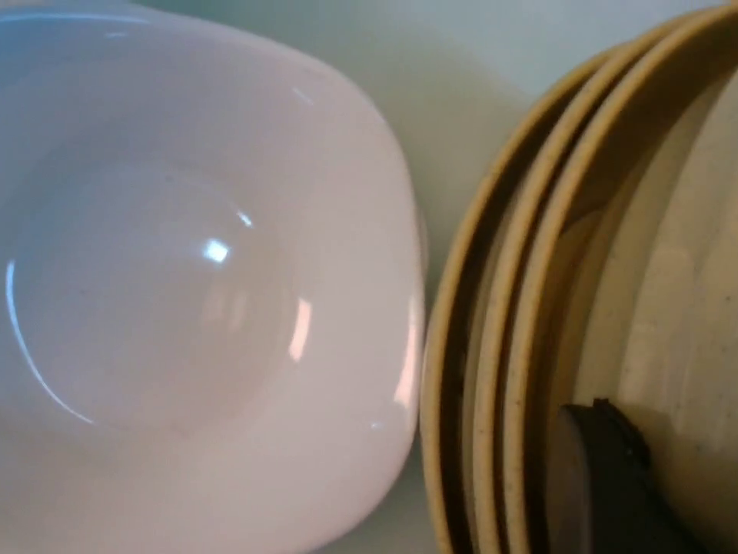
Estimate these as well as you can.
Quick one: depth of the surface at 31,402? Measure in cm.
17.2

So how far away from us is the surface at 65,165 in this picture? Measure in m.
0.177

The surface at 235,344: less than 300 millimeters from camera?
Yes

